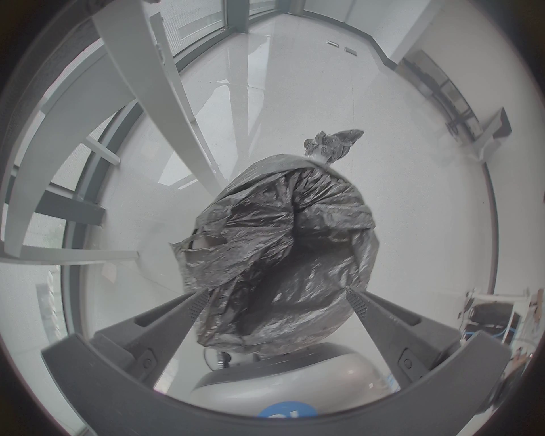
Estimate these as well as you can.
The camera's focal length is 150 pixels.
what is distance of the spot at x=299, y=125 to the camera
(Unit: centimetres) Leave out the unit.
Answer: 48.5
what is distance of the spot at x=302, y=166 to the camera
(Unit: centimetres) Leave out the unit.
Answer: 16.4
what is distance of the spot at x=327, y=250 to the camera
(Unit: centimetres) Leave out the unit.
Answer: 19.4
what is distance of the spot at x=286, y=189 to the camera
(Unit: centimetres) Leave out the unit.
Answer: 16.8
what is distance of the spot at x=177, y=175 to the camera
(Unit: centimetres) Leave out the unit.
Answer: 40.4
what is distance of the spot at x=383, y=220 to the camera
(Unit: centimetres) Leave out the unit.
Answer: 47.0
